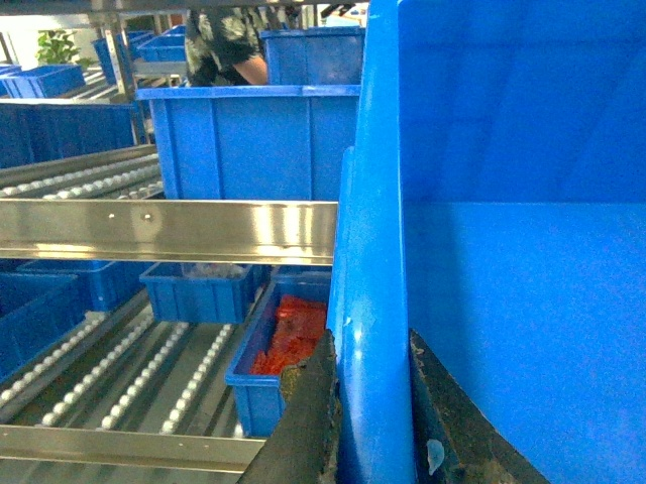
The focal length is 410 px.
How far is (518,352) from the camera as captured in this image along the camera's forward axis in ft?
0.84

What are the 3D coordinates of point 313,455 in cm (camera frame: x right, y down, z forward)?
(-0.3, 3.3, 6.6)

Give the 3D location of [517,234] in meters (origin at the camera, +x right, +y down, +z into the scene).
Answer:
(0.136, -0.013, 0.301)

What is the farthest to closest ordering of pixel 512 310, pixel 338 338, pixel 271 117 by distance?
pixel 271 117, pixel 512 310, pixel 338 338

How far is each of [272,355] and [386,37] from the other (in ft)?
3.07

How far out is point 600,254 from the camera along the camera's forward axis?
0.943 feet

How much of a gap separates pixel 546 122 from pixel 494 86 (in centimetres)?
4.7

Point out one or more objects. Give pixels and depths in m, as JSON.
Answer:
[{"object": "metal roller-track shelf rack", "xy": [173, 227], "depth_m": 0.579}, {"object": "big blue bin", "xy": [253, 141], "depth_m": 0.571}]

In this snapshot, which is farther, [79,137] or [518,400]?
[79,137]

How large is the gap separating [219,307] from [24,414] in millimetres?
516

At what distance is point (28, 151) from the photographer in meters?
0.99

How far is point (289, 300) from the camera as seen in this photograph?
3.907 ft

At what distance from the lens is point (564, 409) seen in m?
0.23

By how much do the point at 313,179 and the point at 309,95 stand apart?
0.12 metres

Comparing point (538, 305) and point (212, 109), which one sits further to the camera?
point (212, 109)

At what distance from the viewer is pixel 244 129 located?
566mm

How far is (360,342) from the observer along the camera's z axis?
9.1cm

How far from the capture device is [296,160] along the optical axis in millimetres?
578
